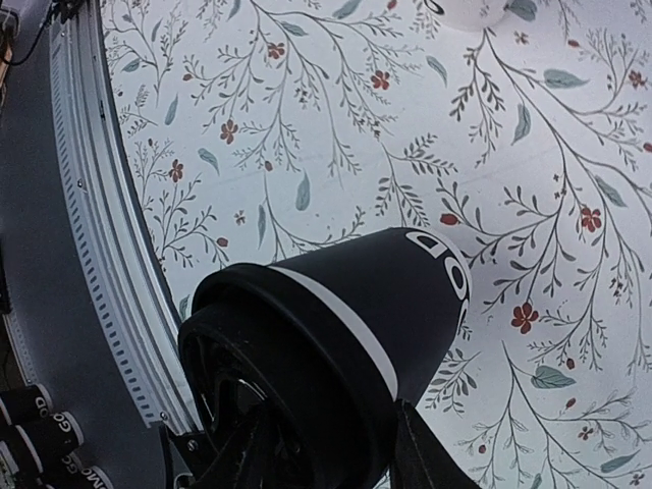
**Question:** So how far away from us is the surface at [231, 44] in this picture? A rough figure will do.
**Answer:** 10 in

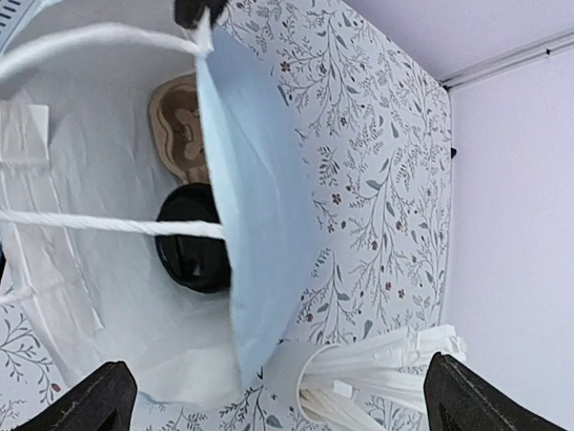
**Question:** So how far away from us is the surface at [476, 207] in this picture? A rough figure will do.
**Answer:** 27 in

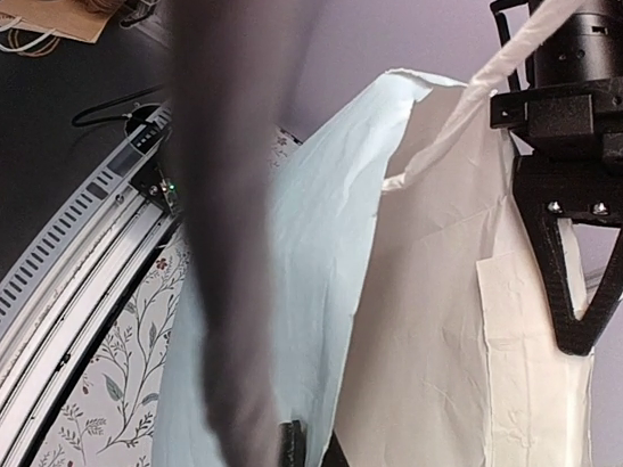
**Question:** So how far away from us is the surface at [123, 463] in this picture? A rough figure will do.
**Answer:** 13 in

